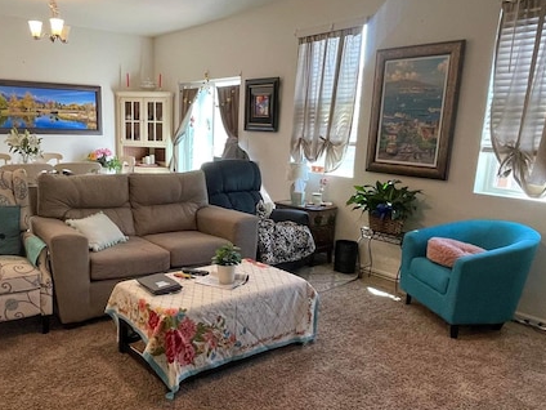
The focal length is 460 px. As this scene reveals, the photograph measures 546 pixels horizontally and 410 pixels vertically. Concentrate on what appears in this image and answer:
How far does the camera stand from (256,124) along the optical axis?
18.3 feet

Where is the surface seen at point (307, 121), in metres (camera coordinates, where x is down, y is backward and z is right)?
(-0.87, -4.98, 0.35)

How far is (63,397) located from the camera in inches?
86.0

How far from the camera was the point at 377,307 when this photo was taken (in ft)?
12.1

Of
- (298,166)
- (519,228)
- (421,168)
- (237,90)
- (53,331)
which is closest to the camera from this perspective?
(53,331)

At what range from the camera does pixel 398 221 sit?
4116mm

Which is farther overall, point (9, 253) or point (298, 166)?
point (298, 166)

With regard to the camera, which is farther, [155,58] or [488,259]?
[155,58]

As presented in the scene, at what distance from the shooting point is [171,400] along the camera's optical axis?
2227 mm

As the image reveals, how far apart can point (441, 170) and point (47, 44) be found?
213 inches

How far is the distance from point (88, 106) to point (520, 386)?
6.35 metres

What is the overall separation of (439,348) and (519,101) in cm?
187

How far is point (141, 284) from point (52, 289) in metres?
0.74

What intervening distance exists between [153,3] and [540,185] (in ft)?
14.1

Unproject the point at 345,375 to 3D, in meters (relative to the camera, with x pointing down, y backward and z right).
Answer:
(0.98, -2.61, 0.41)

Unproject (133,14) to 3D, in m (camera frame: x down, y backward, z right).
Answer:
(-2.40, -5.79, -1.78)

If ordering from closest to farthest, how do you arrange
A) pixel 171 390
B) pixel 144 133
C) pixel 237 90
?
pixel 171 390, pixel 237 90, pixel 144 133

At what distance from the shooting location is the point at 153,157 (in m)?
7.14

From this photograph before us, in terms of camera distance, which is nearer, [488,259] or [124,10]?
[488,259]

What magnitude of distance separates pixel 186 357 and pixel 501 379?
1.82 m

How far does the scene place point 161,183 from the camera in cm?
400

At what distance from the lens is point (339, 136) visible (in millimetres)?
4717

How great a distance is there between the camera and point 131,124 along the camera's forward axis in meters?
7.03
